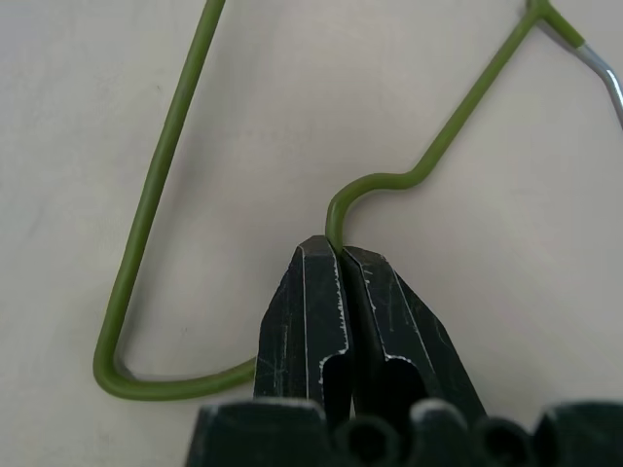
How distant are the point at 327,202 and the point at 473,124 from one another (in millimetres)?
55

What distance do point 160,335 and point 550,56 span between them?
154 millimetres

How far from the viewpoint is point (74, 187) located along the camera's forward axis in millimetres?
103

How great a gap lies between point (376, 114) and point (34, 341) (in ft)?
0.36

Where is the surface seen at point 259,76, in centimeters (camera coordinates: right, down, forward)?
(-1.5, -4.8, 11.7)

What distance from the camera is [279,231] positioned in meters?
0.11

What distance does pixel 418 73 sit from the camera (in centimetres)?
12.5

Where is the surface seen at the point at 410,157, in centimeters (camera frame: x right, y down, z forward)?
(3.1, -2.3, 11.7)

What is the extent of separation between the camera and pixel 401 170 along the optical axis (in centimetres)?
11.5

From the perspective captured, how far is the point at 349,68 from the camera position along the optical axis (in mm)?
122

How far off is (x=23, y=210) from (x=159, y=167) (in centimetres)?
3.7

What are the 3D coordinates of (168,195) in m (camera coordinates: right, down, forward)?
(-0.038, -0.011, 0.105)

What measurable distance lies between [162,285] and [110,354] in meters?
0.02

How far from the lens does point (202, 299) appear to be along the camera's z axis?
0.10 meters

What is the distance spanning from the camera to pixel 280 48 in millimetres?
120

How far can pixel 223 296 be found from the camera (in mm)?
101

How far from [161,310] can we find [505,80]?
5.07 inches

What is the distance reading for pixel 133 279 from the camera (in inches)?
3.78
